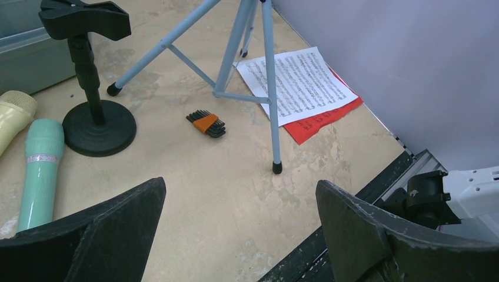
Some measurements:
Q1. If a pan meant to centre the tan microphone seen at (17, 103) went the wrong way, which edge of the view would the tan microphone seen at (17, 103) drift toward, left or right? Answer in JSON.
A1. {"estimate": "left"}

Q2. Which way should the camera pan to bring the tan microphone seen at (17, 103) to the middle of the frame: left or right? Answer in JSON.
A2. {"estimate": "left"}

